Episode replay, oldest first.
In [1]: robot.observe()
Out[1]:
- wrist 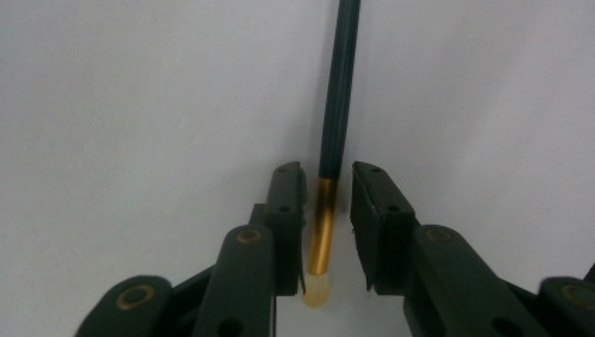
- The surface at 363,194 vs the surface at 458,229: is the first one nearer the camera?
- Yes
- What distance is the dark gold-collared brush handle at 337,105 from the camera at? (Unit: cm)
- Maybe 10.4 cm.
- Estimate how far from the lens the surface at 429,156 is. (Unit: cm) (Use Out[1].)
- About 11.5 cm.
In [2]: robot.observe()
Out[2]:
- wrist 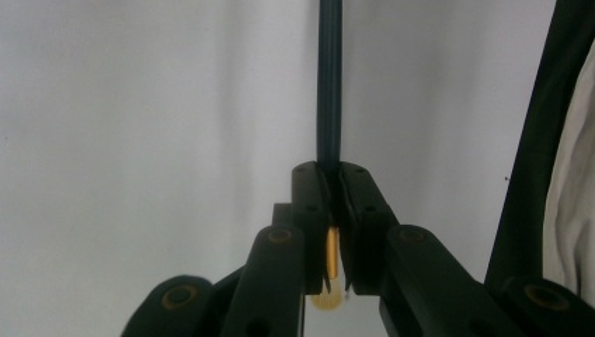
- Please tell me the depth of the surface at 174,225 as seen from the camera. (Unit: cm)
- The depth is 16.4 cm.
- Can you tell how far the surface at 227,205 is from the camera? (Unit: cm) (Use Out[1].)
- I'd estimate 11.3 cm.
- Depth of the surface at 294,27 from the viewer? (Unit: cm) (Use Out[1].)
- About 10.4 cm from the camera.
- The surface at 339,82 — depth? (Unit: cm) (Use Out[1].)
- About 10.3 cm.
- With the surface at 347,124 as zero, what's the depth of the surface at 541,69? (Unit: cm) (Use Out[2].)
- About 6.2 cm further away.
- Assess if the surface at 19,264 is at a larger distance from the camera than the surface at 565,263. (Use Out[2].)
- No
